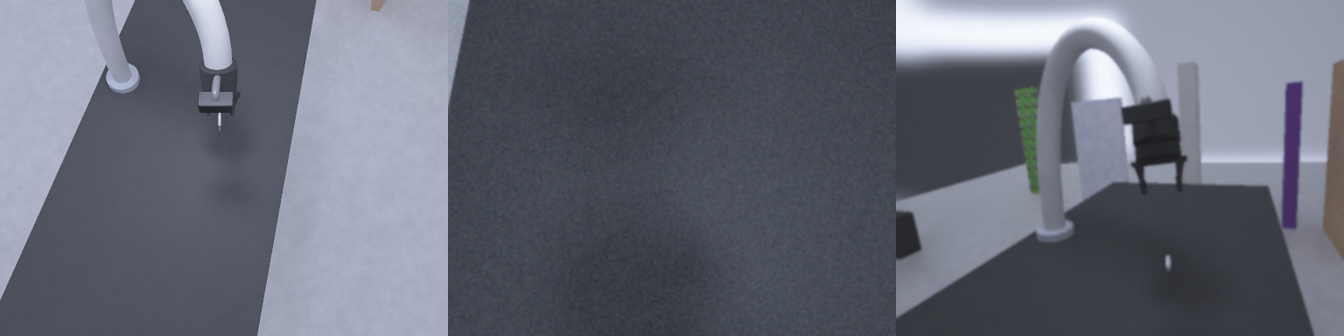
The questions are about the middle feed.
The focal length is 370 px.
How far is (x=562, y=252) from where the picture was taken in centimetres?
25.9

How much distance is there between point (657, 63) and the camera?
27.6cm

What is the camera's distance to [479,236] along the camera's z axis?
0.26m

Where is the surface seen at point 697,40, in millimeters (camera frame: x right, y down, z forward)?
(17, -89, 277)

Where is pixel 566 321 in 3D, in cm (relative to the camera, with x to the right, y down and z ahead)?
(-7.5, 10.9, 25.3)

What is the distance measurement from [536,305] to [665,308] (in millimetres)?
92

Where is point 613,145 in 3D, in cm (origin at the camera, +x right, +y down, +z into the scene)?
(-4.2, -1.5, 26.9)

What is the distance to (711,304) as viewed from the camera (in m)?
0.25

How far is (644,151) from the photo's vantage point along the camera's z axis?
0.878 feet

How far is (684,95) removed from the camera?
0.27 metres

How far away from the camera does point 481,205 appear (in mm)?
265

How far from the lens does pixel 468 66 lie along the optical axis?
280mm

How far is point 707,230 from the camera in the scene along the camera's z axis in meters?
0.26
